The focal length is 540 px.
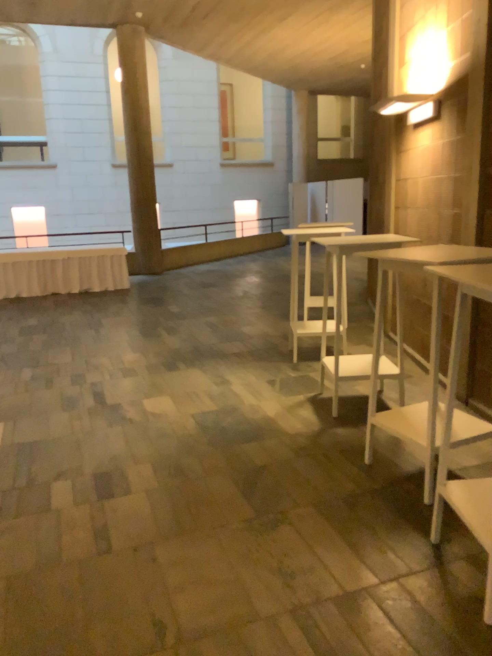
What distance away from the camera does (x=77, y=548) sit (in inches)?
91.7

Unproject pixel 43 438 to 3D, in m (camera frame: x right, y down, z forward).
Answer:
(-1.30, 0.76, 3.46)

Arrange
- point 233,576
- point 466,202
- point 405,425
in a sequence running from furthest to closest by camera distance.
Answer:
1. point 466,202
2. point 405,425
3. point 233,576

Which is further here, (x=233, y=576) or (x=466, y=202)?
(x=466, y=202)

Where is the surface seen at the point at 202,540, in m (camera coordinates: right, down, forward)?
(-0.19, 0.97, 2.36)

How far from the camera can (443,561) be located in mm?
2164

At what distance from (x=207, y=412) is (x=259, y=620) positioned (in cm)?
196

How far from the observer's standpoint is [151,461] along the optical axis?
3.10 meters

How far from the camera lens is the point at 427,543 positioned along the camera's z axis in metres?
2.26

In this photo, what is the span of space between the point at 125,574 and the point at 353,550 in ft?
3.09

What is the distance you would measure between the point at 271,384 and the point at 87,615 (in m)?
2.54

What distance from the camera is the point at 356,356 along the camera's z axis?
157 inches

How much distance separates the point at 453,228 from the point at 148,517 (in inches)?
111

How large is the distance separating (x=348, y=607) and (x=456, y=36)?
3406mm

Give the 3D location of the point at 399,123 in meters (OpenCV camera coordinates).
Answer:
(1.44, -1.83, 4.98)

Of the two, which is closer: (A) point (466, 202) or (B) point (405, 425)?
(B) point (405, 425)

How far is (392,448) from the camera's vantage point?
9.46ft

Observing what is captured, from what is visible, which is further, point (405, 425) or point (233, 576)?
point (405, 425)

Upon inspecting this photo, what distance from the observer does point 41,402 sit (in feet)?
13.4

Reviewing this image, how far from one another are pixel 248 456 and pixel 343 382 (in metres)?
1.00

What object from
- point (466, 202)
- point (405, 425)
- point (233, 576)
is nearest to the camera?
point (233, 576)

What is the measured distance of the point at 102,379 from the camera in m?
4.55

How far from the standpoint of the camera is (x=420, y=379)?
3.82 m
